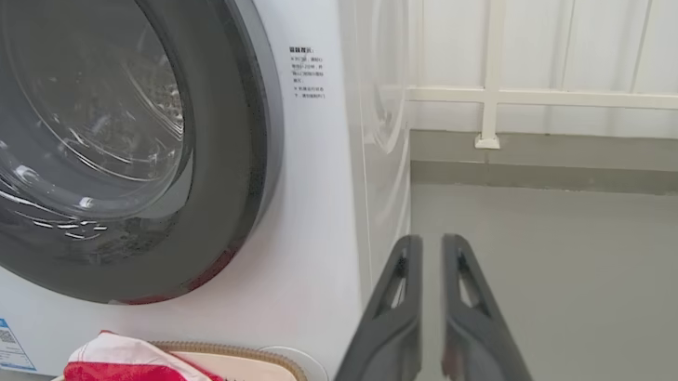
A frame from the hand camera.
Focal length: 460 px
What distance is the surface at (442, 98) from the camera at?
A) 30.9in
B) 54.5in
B) 54.5in
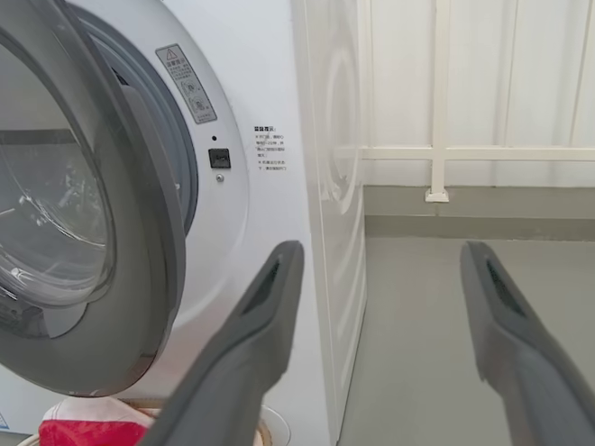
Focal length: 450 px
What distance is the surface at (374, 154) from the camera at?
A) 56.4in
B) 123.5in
A) 56.4in
